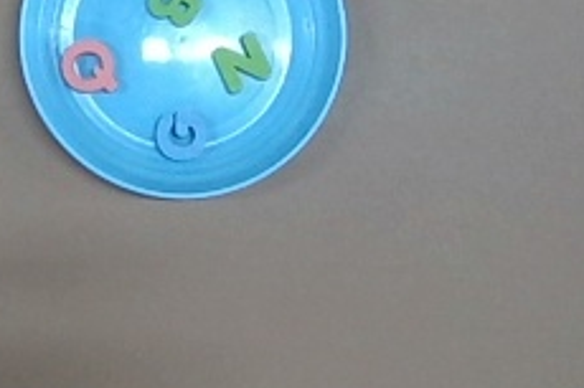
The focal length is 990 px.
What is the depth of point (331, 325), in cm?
61.7
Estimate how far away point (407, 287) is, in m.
0.618
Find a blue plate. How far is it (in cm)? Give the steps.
Location: (184, 8)
Edges: (21, 35), (346, 35)
Apparent span = 346 - 21 = 325 px
Actual span ~ 19.8 cm
Distance = focal length * actual span / apparent span = 990 * 19.8 / 325 = 60.3 cm
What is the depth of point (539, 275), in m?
0.620
